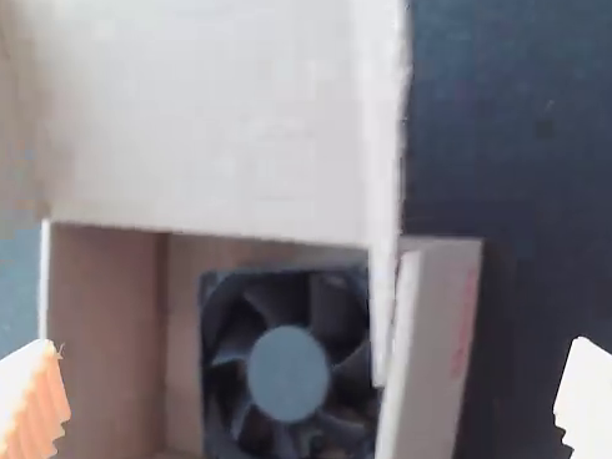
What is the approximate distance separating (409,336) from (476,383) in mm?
97

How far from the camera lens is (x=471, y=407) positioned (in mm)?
294

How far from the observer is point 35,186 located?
0.276 m

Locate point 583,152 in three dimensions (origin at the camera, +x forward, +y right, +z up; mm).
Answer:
(270, 118, 34)

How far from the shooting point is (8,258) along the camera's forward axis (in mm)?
441

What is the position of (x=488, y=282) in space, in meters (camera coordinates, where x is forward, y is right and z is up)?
(0.291, 0.080, -0.023)

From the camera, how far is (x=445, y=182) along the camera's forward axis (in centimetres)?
30.0

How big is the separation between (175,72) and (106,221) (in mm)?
72

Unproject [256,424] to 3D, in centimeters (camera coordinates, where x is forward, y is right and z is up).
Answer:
(32.5, -2.4, -9.5)

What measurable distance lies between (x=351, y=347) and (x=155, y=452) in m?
0.137

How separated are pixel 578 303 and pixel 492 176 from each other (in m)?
0.067

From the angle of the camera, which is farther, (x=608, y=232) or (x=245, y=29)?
(x=608, y=232)

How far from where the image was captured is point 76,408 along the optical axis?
1.004 ft

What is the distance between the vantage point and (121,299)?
13.15 inches

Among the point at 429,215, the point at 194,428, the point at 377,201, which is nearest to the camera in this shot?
the point at 377,201

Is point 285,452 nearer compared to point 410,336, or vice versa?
point 410,336

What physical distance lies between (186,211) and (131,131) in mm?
36

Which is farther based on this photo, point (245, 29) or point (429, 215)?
point (429, 215)

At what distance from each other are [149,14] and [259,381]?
6.65 inches

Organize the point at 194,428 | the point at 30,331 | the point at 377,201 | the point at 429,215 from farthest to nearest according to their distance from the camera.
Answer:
1. the point at 30,331
2. the point at 194,428
3. the point at 429,215
4. the point at 377,201

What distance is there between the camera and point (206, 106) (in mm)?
228

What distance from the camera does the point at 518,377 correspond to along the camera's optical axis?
0.284 metres

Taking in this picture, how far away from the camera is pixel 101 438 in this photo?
1.058 ft
